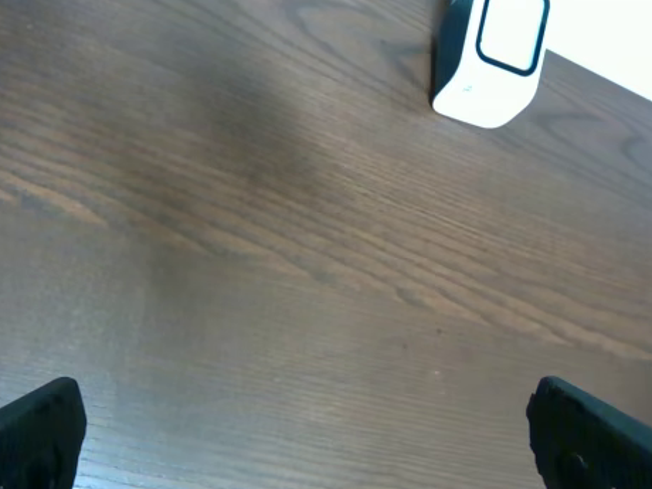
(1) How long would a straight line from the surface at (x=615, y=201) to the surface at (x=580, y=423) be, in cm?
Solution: Looks like 56.1 centimetres.
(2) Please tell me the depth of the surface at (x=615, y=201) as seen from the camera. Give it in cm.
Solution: Roughly 55.0 centimetres from the viewpoint.
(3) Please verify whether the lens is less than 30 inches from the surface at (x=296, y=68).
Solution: Yes.
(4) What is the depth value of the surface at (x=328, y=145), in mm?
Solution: Close to 414 millimetres.
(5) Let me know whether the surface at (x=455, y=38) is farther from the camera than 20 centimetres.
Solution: Yes.
